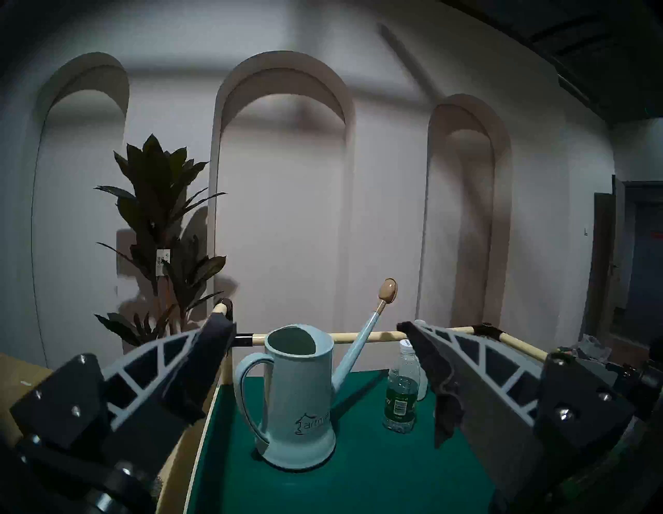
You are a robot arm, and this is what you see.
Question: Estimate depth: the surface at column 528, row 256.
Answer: 1.839 meters.

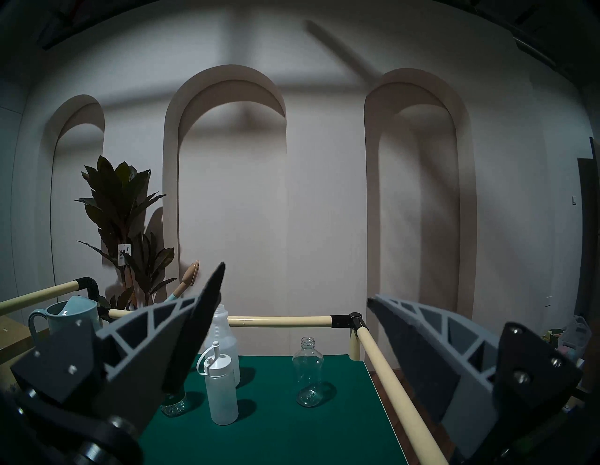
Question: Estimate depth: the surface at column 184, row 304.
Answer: 0.088 meters.

